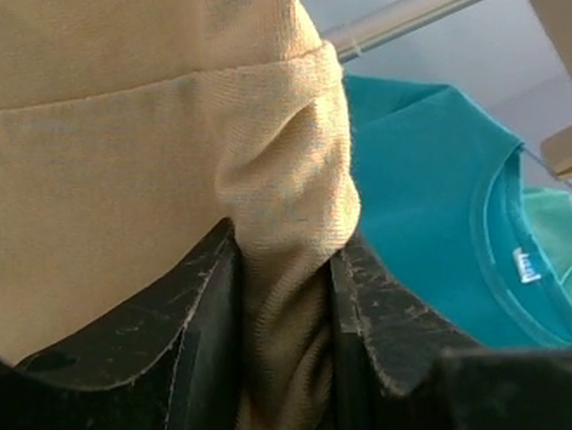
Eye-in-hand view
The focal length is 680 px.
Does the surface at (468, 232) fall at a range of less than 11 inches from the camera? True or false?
false
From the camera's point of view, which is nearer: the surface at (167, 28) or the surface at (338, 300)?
the surface at (338, 300)
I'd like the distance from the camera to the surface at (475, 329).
around 20.5 inches
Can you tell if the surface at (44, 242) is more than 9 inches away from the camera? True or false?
false
